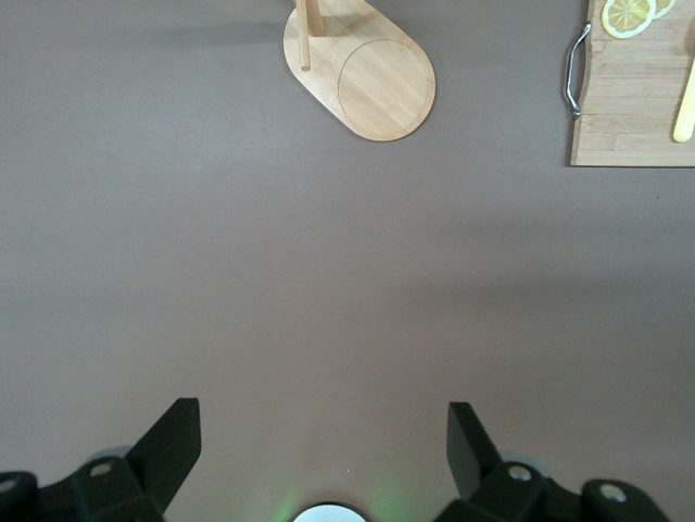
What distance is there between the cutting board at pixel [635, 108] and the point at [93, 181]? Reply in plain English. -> Looks like 74.3cm.
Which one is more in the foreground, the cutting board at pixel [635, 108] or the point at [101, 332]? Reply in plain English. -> That's the cutting board at pixel [635, 108].
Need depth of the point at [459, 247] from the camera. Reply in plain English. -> 60.1cm or so.
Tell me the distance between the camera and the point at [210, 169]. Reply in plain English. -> Its depth is about 58.7cm.
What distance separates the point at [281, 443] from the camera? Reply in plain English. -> It's 67.3cm away.
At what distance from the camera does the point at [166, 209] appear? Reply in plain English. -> 60.0cm from the camera.
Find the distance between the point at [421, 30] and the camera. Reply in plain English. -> Estimated at 54.6cm.
